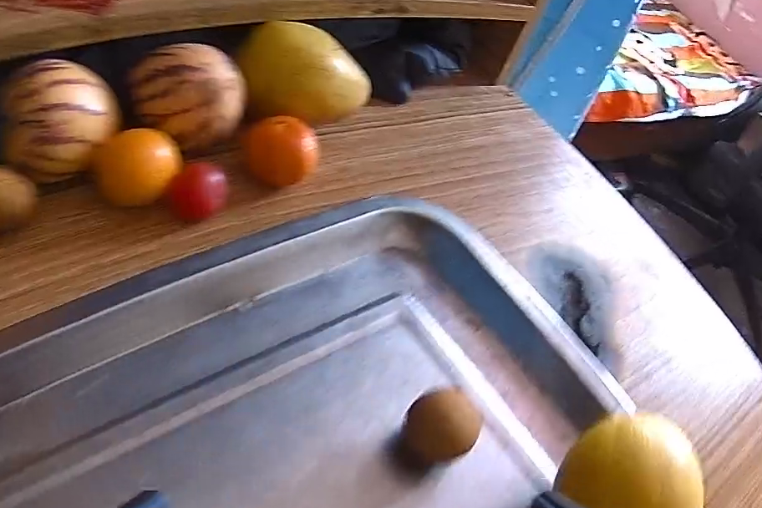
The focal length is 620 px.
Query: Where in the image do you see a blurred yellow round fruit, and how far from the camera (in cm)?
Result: (632, 476), 18.5 centimeters
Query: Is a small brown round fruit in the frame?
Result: yes
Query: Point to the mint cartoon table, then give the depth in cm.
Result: I can't tell, because I don't see any mint cartoon table.
